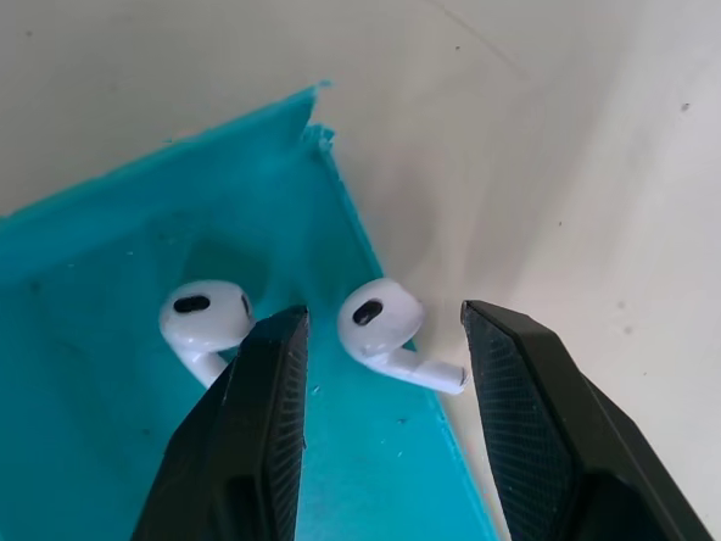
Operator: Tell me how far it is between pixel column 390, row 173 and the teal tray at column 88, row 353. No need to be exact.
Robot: roughly 0.08 meters
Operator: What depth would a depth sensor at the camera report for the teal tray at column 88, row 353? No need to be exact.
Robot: roughly 0.11 meters
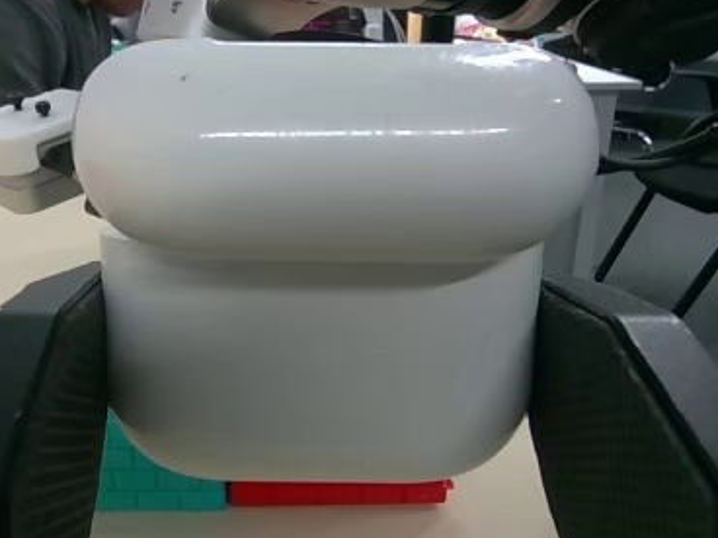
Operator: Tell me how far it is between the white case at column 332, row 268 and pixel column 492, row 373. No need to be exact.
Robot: roughly 0.02 meters
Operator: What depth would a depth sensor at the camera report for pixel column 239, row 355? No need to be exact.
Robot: roughly 0.09 meters
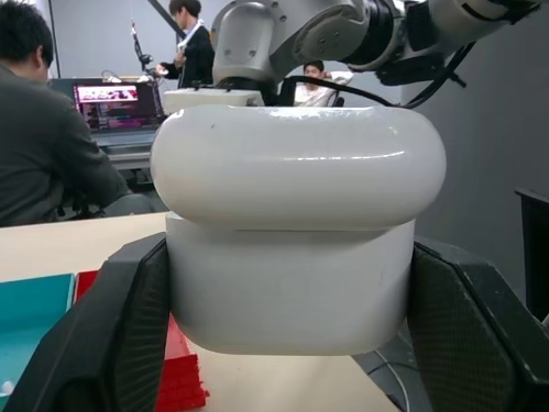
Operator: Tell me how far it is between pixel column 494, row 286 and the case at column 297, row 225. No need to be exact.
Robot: roughly 0.03 meters
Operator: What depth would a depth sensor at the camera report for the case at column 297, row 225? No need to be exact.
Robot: roughly 0.08 meters
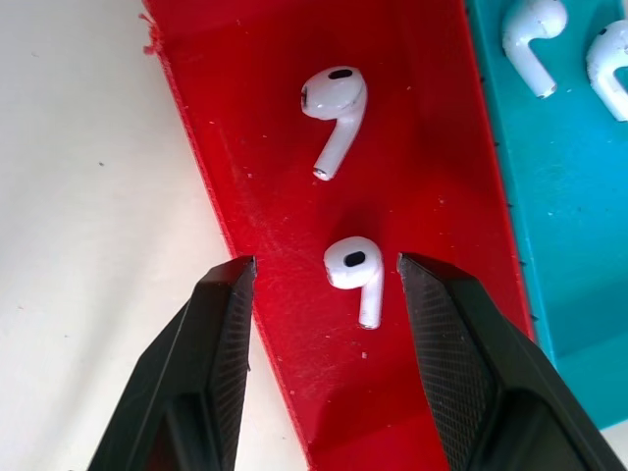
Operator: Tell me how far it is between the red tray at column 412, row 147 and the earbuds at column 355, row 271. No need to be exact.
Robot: roughly 0.05 meters
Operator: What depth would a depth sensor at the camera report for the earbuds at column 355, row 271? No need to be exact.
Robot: roughly 0.12 meters
